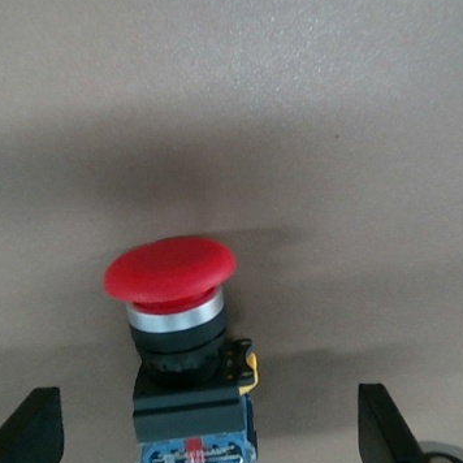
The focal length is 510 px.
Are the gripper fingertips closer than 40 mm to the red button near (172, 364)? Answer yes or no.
Yes.

